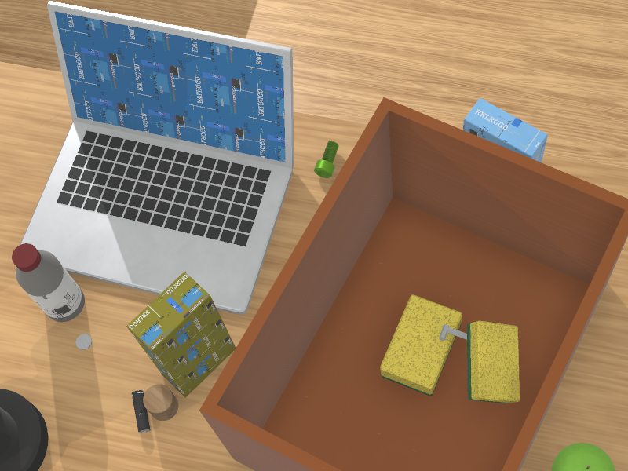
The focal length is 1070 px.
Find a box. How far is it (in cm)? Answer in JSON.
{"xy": [183, 334], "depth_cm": 116.0}
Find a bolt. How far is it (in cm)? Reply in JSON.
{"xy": [326, 161], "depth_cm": 138.1}
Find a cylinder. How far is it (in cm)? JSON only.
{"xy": [160, 402], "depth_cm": 125.5}
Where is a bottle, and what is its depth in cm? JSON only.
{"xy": [48, 282], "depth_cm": 124.9}
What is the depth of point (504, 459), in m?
1.23
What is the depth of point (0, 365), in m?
1.33
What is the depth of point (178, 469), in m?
1.26
